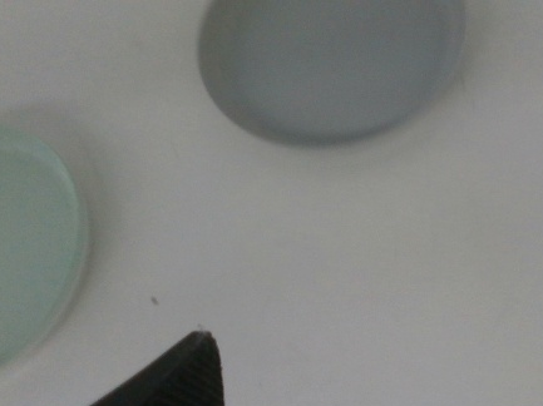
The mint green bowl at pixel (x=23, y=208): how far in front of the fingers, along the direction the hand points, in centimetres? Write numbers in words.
twenty-six centimetres
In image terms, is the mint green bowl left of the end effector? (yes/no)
yes
